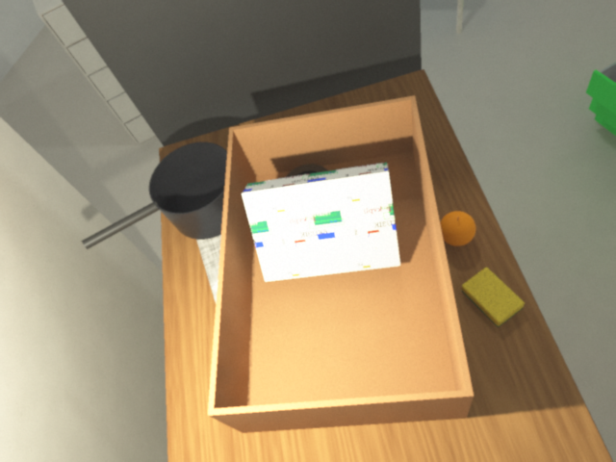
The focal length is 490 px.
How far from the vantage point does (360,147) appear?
3.723 feet

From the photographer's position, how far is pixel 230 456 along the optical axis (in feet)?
2.934

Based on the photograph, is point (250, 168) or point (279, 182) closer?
point (279, 182)

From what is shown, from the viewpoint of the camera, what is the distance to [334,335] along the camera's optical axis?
0.966 metres

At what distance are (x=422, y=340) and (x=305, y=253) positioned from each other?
277 mm

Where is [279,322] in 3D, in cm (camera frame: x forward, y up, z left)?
(100.4, -18.6, 5.8)

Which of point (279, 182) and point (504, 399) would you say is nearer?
point (504, 399)

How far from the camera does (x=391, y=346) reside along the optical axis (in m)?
0.931

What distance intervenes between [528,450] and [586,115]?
6.040 ft

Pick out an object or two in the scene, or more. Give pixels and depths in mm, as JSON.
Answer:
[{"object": "sponge", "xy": [492, 296], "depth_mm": 917}, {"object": "box", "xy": [323, 222], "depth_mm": 954}, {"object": "pot", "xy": [183, 192], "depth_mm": 1233}]

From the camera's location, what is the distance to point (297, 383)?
933 mm

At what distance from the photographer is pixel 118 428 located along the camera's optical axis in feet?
4.306

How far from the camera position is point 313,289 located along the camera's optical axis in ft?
3.367

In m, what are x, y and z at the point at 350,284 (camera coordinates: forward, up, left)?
(1.014, -0.109, -0.088)

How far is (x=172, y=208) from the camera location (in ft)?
3.977

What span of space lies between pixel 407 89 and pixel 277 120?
0.394 m

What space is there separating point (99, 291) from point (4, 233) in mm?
371

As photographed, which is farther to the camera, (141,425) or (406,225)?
(141,425)
